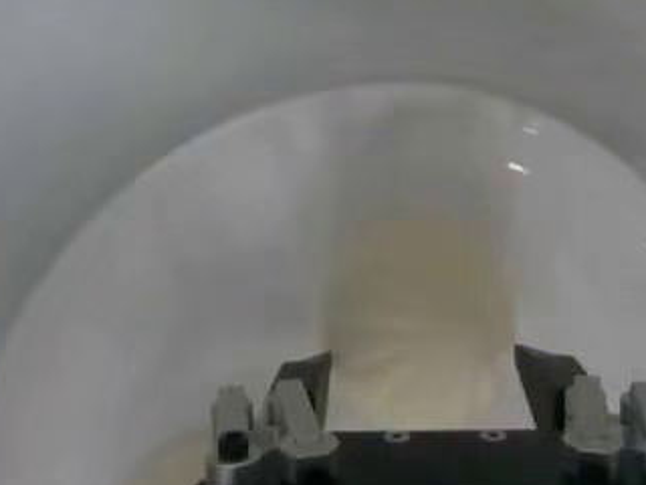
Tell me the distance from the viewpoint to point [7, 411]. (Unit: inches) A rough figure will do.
10 in

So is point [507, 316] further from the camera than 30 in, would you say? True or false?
false

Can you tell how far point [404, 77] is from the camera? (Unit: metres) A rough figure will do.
0.27 m

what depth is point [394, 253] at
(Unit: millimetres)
268 mm

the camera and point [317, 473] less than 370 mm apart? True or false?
true

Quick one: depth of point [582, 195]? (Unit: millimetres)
278 mm

